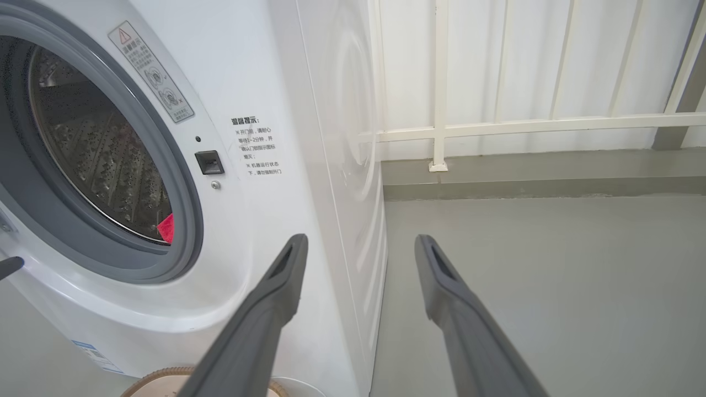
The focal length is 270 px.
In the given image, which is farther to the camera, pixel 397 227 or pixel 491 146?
pixel 491 146

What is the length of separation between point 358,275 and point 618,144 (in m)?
1.213

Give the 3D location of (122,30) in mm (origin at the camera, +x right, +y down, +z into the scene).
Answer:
(-172, -126, 192)

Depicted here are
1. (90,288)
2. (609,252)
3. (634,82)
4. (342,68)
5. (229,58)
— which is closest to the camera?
(229,58)

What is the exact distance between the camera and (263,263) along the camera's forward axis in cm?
26.4

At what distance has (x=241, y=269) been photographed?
296 millimetres

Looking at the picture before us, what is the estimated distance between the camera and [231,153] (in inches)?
8.19

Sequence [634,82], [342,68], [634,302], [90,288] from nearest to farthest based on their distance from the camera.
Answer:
[342,68]
[90,288]
[634,302]
[634,82]

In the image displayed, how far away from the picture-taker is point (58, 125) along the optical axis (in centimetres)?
38.7

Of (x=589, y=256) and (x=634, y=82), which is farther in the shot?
(x=634, y=82)

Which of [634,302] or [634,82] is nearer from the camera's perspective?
[634,302]

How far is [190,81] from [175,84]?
0.033m

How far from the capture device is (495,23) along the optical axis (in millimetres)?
828

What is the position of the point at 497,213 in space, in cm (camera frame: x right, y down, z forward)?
(46.3, 4.9, 85.2)

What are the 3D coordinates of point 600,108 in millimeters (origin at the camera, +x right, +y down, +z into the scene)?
(861, -310, 895)

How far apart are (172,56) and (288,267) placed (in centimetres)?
18.4

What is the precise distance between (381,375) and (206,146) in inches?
18.87

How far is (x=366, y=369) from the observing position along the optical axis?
0.414 metres

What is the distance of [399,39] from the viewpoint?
879 millimetres

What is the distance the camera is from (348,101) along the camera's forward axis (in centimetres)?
32.9

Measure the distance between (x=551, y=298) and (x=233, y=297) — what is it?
0.631 metres

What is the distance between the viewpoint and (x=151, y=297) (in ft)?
1.236

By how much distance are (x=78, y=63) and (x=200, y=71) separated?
0.427 feet
